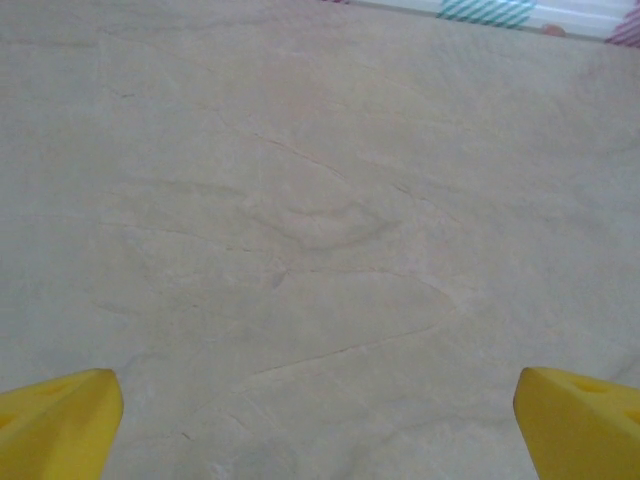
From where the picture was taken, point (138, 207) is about 23.7 cm away.
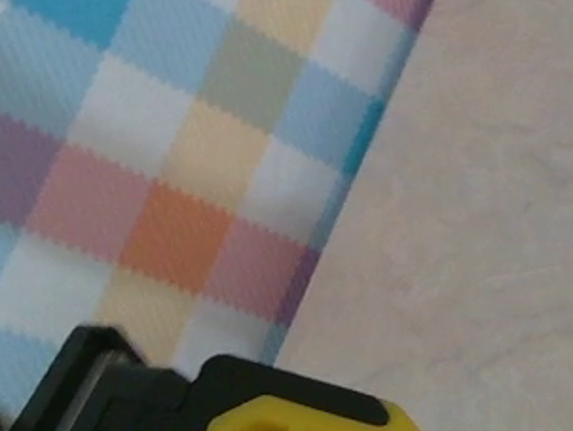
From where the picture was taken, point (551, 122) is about 51.2 cm away.
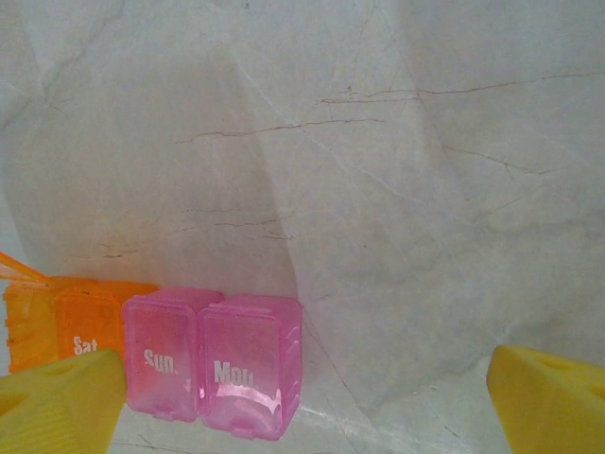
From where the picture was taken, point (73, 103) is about 14.9 cm away.
